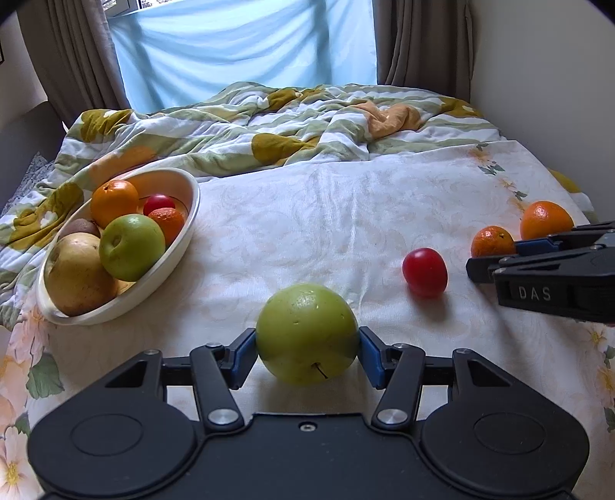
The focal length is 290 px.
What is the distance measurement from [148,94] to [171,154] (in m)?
0.83

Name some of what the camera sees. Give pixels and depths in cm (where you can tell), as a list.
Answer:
- red plum (424, 272): 17.1 cm
- small mandarin (492, 240): 17.3 cm
- rumpled flowered quilt (268, 127)
- cream bowl (184, 240): 20.2 cm
- green apple (306, 332): 11.8 cm
- large orange (546, 220): 16.9 cm

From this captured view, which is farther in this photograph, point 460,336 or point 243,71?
point 243,71

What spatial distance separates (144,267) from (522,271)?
22.6 centimetres

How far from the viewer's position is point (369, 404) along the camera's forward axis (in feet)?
0.47

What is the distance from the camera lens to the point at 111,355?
172 millimetres

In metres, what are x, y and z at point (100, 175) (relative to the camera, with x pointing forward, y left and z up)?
(0.670, 0.630, 0.283)

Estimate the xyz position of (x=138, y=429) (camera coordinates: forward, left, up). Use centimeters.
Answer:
(5.0, 3.9, -3.7)

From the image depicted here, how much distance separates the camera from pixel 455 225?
0.725ft

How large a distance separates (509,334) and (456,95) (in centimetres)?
134.6

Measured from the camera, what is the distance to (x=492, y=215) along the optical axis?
225mm

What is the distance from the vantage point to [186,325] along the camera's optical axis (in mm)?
185

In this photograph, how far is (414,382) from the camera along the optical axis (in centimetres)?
7.7

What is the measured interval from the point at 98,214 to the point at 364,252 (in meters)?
0.25

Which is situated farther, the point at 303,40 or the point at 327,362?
the point at 303,40

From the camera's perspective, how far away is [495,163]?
0.917 ft

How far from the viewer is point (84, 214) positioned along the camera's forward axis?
0.25m

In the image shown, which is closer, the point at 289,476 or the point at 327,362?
the point at 289,476
